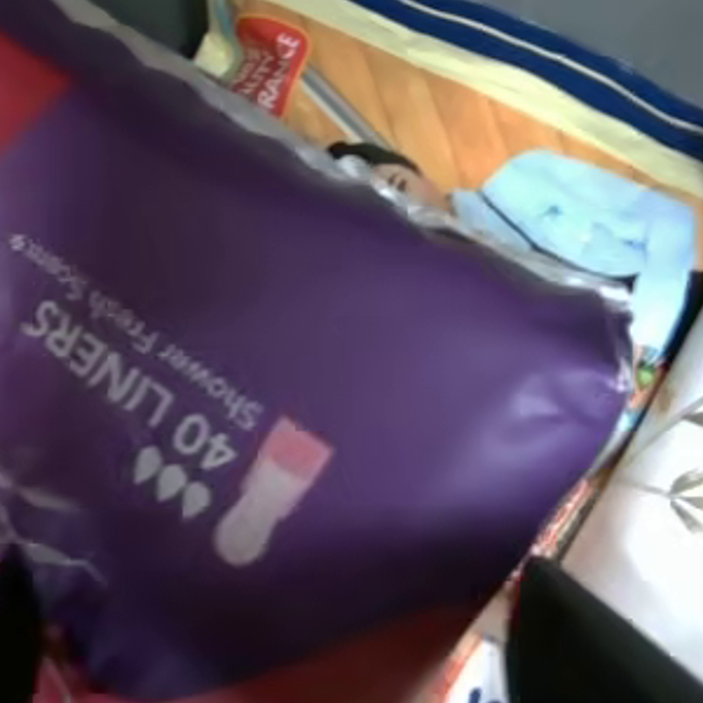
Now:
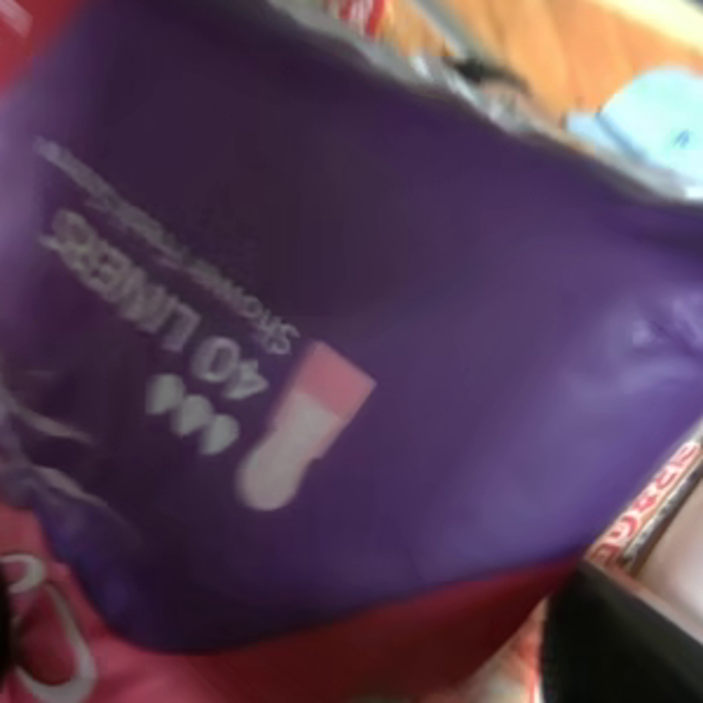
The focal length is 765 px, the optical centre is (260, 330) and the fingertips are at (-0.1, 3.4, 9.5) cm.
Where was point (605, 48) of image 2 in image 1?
[484, 132]
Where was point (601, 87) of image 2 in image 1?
[481, 168]
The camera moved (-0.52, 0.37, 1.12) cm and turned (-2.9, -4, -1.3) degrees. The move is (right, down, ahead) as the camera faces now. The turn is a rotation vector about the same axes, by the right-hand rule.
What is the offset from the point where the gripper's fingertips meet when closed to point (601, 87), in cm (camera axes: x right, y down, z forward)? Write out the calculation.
In image 1: (481, 168)
Lens distortion: small
Without the rotation = (481, 168) rotated by (2.9, 4, 1.3) degrees = (548, 129)
Parallax in x = 548 − 601 = -53 px
Pixels from centre = 548 − 260 = 288 px
Depth = (focal length × move right − pixels from centre × move ahead) ÷ parallax = (765 × (-0.52) − 288 × 1.12) ÷ (-53) = (-397.8 − 322.56) ÷ (-53) = -720.36 ÷ (-53) = 13.6 cm
Right of the camera = (x − centre x) × depth ÷ focal length = (601 − 260) × 13.6 ÷ 765 = 6.1 cm
Down from the camera = (y − centre y) × depth ÷ focal length = (87 − 330) × 13.6 ÷ 765 = -4.3 cm
Offset = (right, down, depth) − fingertips = (6.1, -4.3, 13.6) − (-0.1, 3.4, 9.5) = (6.2, -7.7, 4.1) cm
Would closing now pinch that exact spot? no
